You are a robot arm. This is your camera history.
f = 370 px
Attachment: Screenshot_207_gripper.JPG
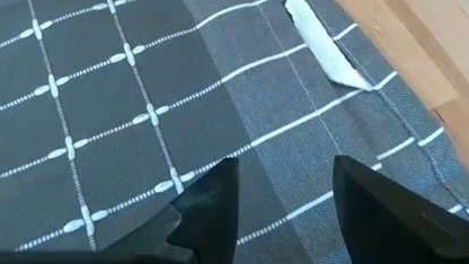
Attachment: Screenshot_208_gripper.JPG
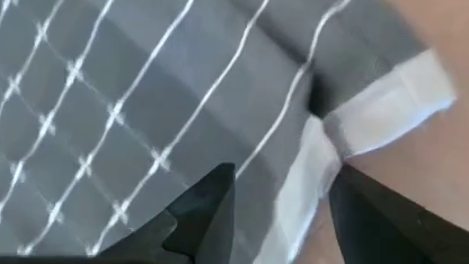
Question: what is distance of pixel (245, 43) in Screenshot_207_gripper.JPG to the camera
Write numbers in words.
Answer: Seventeen centimetres.

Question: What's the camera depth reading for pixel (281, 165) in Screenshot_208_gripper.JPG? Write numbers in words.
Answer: Fourteen centimetres.

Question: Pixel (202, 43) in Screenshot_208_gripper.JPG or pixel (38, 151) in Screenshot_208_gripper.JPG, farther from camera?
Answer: Pixel (38, 151) in Screenshot_208_gripper.JPG.

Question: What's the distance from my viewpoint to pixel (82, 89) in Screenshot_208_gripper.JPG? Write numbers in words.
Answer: Eighteen centimetres.

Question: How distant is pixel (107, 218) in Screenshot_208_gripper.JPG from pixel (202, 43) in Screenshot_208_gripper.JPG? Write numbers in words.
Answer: Ten centimetres.

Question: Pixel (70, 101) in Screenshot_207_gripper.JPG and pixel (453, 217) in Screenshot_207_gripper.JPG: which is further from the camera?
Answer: Pixel (70, 101) in Screenshot_207_gripper.JPG.

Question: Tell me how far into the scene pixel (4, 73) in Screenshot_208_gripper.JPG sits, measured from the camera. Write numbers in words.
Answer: Twenty centimetres.

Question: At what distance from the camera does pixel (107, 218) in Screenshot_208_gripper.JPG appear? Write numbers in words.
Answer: Eighteen centimetres.

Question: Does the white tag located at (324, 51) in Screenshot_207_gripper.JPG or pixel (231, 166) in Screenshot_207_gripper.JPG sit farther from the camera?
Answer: The white tag located at (324, 51) in Screenshot_207_gripper.JPG.

